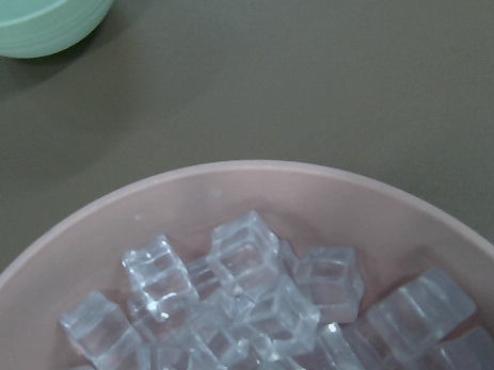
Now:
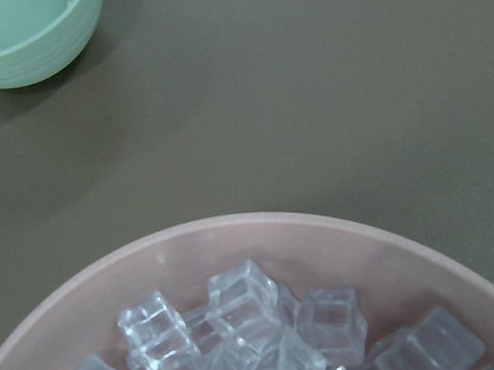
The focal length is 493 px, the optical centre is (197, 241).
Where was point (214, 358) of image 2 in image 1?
[212, 302]
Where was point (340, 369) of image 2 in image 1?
[333, 325]
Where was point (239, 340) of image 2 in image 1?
[237, 288]
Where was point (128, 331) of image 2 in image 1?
[131, 269]
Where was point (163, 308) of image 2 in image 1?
[167, 251]
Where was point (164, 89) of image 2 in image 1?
[179, 67]
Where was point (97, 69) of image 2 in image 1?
[115, 45]
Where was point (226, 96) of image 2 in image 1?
[238, 79]
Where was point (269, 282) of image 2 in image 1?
[271, 235]
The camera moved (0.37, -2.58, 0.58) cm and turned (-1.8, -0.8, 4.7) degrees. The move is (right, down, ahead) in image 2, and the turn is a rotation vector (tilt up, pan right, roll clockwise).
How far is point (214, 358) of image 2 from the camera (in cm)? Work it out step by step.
Same point in image 1: (212, 302)
Lens distortion: small
Without the rotation = (212, 302) rotated by (1.8, 0.8, -4.7) degrees = (223, 285)
Parallax in y = 285 − 358 = -73 px
Pixels from centre = 285 − 241 = 44 px
Depth = (focal length × move down − pixels from centre × move ahead) ÷ parallax = (493 × (-2.58) − 44 × 0.58) ÷ (-73) = (-1271.94 − 25.52) ÷ (-73) = -1297.46 ÷ (-73) = 17.8 cm
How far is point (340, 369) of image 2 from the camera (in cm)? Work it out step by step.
Same point in image 1: (333, 325)
Lens distortion: small
Without the rotation = (333, 325) rotated by (1.8, 0.8, -4.7) degrees = (346, 298)
Parallax in y = 298 − 369 = -71 px
Pixels from centre = 298 − 241 = 57 px
Depth = (focal length × move down − pixels from centre × move ahead) ÷ parallax = (493 × (-2.58) − 57 × 0.58) ÷ (-71) = (-1271.94 − 33.06) ÷ (-71) = -1305 ÷ (-71) = 18.4 cm
